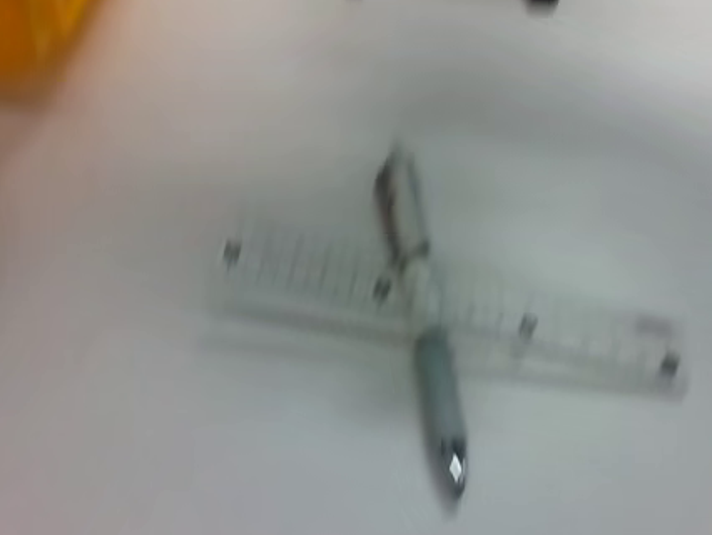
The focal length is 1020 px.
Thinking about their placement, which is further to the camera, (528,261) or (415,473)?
(528,261)

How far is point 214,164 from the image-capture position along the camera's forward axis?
38.4 centimetres

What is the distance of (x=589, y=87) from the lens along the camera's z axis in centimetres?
43.3

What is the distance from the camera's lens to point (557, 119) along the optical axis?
41.8 centimetres

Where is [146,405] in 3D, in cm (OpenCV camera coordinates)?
(-6.5, 4.3, 31.5)

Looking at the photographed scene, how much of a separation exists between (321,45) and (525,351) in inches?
6.66

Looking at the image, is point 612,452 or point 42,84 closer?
point 612,452

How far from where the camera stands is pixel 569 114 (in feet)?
1.38

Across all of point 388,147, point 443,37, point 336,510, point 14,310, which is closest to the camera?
point 336,510

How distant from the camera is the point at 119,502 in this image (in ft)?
0.96

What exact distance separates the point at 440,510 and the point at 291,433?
0.05 metres

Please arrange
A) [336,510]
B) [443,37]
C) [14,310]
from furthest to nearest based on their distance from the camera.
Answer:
[443,37], [14,310], [336,510]

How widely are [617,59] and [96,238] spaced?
23.6cm

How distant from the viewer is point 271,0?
1.477ft

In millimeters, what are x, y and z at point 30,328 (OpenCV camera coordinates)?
(-104, 20, 330)

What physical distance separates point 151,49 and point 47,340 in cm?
14.7

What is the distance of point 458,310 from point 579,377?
0.05 meters

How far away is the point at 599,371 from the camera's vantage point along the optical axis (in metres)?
0.34

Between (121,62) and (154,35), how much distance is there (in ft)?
0.07

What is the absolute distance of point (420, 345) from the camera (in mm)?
333

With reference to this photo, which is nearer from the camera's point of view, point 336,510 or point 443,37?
point 336,510

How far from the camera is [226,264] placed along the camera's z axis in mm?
330

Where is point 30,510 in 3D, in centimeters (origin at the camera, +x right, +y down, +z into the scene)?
(-9.2, 6.9, 29.0)
